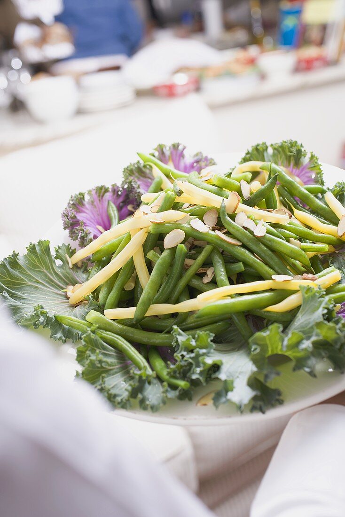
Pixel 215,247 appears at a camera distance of 55 centimeters.
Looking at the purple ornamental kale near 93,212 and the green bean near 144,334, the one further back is the purple ornamental kale.
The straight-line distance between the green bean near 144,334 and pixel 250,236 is 12 centimeters.
